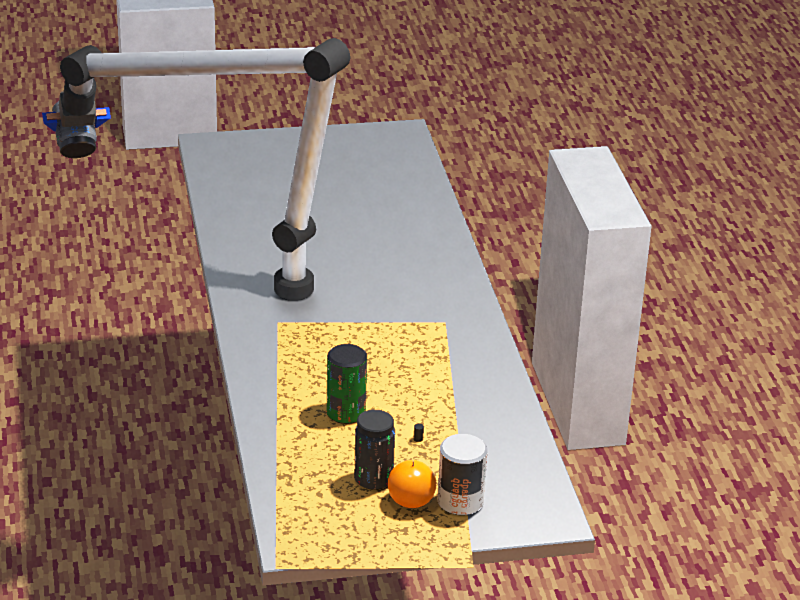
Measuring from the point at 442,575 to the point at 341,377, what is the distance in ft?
3.602

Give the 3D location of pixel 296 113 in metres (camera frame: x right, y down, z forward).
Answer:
(-0.305, -0.550, 5.975)

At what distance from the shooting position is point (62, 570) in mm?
4259

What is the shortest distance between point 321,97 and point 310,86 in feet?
0.087

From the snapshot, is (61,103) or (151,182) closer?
(61,103)

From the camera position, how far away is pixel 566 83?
619.0 centimetres

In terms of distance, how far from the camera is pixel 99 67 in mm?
3564

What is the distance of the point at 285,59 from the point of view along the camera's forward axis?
3401 mm

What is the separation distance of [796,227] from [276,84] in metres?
1.639

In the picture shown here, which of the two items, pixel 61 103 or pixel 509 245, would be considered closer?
pixel 61 103

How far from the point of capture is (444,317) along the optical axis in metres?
3.632

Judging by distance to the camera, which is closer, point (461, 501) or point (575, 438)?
point (461, 501)

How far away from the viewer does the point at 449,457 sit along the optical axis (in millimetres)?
3115

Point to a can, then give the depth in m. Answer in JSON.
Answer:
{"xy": [346, 383], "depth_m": 3.307}

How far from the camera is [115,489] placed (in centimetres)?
448.8

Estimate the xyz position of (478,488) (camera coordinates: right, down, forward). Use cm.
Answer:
(12.2, 29.3, 314.7)

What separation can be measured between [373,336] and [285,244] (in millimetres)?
228

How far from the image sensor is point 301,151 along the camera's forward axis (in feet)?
11.453
